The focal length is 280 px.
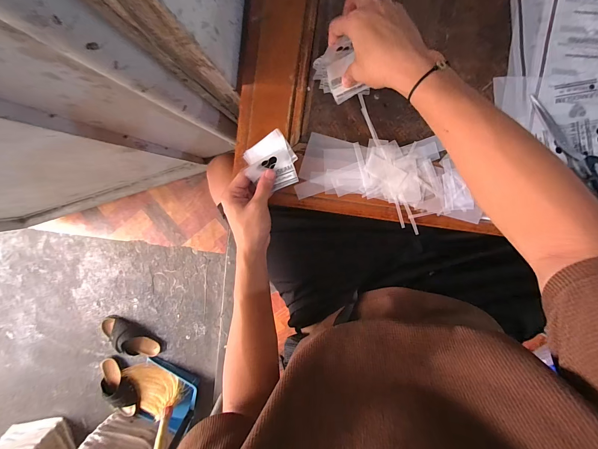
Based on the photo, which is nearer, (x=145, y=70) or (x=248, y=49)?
(x=145, y=70)

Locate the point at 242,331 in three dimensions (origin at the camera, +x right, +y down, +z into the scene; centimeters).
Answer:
(-8.2, 15.6, 40.7)

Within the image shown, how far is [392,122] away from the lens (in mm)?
453

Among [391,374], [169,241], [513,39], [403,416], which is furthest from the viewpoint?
[169,241]

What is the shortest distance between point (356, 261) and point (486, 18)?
42.9 centimetres

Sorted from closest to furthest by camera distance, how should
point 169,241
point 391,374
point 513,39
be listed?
point 391,374 → point 513,39 → point 169,241

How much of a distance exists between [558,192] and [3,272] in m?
1.763

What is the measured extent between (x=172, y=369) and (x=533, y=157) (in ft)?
4.418

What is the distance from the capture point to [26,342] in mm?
1199

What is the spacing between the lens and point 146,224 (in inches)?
43.92

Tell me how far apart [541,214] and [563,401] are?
0.152m

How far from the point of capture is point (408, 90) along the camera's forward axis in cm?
31.1

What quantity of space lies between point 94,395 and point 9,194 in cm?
96.4

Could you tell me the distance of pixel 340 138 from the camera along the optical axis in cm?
44.2

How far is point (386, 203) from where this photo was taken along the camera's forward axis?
0.439m

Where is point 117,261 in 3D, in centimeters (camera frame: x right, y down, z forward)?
(-73.8, 15.0, 113.3)

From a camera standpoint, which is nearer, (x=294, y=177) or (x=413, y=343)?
(x=413, y=343)

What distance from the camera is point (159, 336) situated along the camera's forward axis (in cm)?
115.2

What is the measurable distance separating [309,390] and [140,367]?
1192 mm

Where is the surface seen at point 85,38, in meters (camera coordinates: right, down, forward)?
(-0.176, -0.153, 0.230)

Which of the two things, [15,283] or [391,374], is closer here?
[391,374]

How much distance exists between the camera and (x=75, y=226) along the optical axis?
3.659 ft

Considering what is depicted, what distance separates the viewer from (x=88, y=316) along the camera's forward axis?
1.172m
